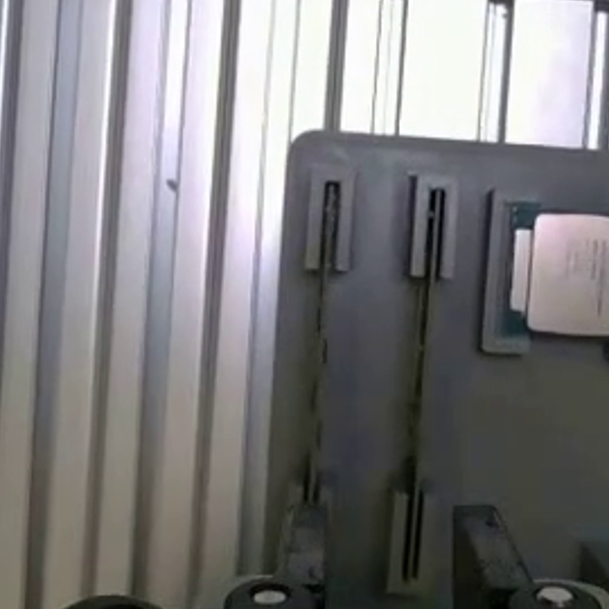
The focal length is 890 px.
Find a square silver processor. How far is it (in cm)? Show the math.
Location: (585, 253)
Edge pixels: (579, 333), (587, 214)
Apparent span = √((587 − 579)² + (333 − 214)²) = 119 px
Real span ≈ 4.2 cm
Distance from the camera = focal length × real span / apparent span = 890 × 4.2 / 119 = 31.4 cm
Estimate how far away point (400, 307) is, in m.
0.325
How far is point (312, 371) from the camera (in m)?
0.327
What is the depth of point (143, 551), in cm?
33.5
